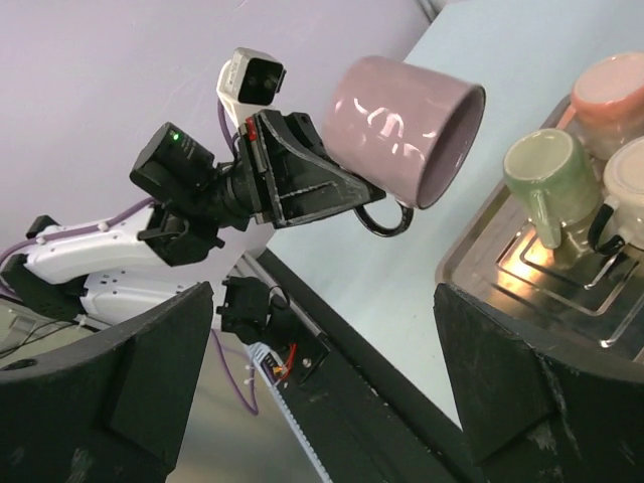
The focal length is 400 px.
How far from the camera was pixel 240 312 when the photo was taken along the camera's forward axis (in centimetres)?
57.8

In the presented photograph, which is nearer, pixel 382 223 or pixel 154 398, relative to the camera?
pixel 154 398

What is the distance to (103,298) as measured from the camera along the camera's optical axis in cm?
53.6

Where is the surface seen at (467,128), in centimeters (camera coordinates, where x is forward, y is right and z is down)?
(27.4, 9.9, -8.1)

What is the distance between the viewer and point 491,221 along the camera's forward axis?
1.728 feet

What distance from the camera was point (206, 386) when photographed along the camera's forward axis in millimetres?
777

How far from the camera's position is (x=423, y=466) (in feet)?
1.408

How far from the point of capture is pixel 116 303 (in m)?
0.544

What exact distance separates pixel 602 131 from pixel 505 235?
0.155 meters

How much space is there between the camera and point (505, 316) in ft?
0.346

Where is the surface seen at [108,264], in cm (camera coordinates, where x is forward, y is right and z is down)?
(46.9, -26.2, 2.3)

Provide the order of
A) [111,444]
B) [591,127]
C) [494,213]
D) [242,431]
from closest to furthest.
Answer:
[111,444], [591,127], [494,213], [242,431]

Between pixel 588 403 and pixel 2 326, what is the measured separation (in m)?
0.890

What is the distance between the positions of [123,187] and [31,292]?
297mm

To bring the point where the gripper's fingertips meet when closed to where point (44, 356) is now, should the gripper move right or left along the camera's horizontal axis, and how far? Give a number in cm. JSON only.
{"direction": "left", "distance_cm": 5.6}

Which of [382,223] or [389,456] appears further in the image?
[382,223]

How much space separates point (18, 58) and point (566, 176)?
0.781 meters

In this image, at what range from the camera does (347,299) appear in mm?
638

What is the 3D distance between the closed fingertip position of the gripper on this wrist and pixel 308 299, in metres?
0.561

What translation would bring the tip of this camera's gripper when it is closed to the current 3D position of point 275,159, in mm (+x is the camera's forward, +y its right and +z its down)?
(180, -42, -88)

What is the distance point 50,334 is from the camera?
0.730m

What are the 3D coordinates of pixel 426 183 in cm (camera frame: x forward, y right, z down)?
(26.8, 6.8, -4.2)

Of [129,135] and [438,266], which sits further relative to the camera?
[129,135]

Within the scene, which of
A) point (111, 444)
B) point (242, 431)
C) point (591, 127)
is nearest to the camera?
point (111, 444)

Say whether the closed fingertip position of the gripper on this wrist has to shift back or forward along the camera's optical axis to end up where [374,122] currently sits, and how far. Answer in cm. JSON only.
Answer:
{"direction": "forward", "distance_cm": 10.0}

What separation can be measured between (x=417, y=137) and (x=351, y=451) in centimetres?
41.5

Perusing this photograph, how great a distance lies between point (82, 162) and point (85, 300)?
29.8cm
